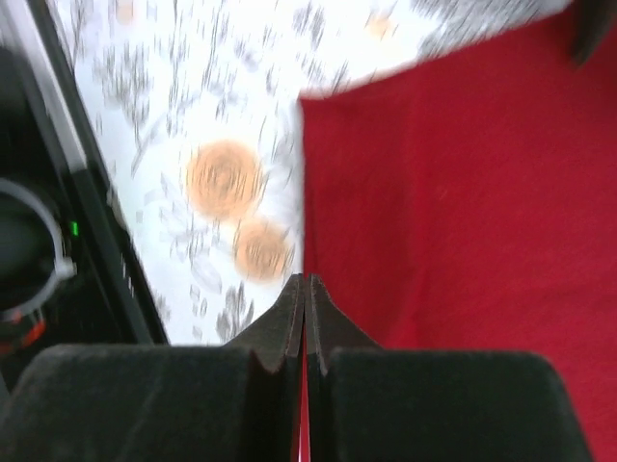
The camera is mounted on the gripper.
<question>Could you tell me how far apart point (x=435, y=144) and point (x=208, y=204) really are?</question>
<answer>4.6 inches</answer>
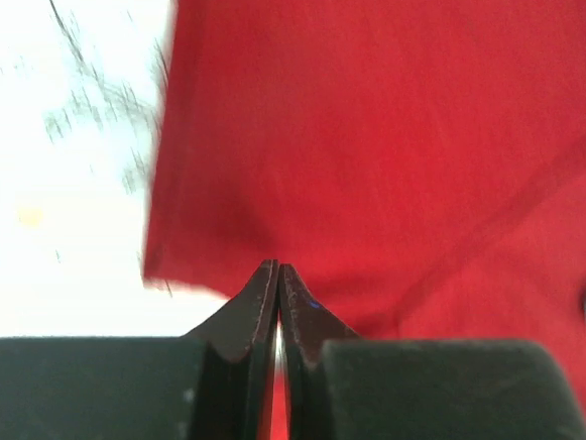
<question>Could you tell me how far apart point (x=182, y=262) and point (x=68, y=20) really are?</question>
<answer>3.4 inches</answer>
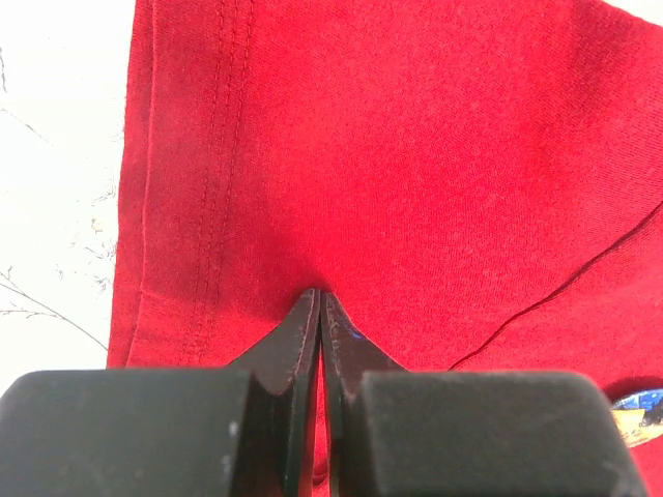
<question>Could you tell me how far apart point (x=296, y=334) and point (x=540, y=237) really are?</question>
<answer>3.8 inches</answer>
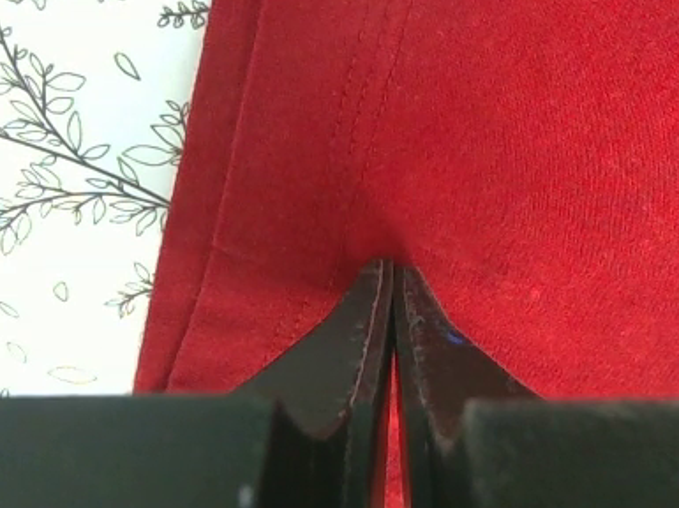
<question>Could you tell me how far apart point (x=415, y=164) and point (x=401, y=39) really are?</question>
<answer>1.0 inches</answer>
